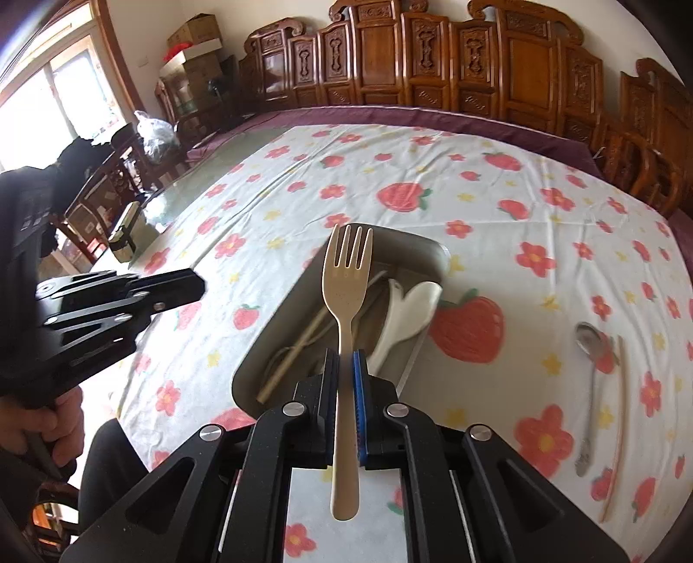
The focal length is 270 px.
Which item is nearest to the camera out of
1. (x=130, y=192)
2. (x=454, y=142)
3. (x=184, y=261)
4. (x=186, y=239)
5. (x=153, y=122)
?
(x=184, y=261)

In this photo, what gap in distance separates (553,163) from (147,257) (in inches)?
34.63

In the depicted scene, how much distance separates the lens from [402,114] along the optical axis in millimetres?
908

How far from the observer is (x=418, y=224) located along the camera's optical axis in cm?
33.3

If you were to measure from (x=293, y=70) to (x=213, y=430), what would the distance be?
68.20 inches

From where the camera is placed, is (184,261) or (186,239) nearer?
(184,261)

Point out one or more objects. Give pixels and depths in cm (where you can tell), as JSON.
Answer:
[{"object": "thin pale chopstick", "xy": [622, 416]}, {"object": "white ceramic spoon", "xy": [408, 312], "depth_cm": 24.2}, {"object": "grey rectangular metal tray", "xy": [278, 330], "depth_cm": 23.0}, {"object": "silver metal spoon", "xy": [592, 382]}, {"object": "beige plastic fork", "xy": [345, 304], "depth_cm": 15.0}]

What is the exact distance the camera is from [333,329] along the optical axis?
0.869ft

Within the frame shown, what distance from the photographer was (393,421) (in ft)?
0.247

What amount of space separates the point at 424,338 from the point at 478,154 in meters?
0.414

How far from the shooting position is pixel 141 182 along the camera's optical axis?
3.610ft

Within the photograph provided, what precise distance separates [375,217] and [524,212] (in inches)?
8.92

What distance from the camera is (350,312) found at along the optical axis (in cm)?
14.5

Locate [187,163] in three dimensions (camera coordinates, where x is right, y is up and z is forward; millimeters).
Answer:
(-1036, 849, 1387)

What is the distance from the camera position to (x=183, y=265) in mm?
384

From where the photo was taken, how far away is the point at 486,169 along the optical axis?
0.394m

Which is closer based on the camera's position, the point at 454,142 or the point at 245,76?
the point at 454,142

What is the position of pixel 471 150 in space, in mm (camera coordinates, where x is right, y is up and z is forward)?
(256, 287, 441)
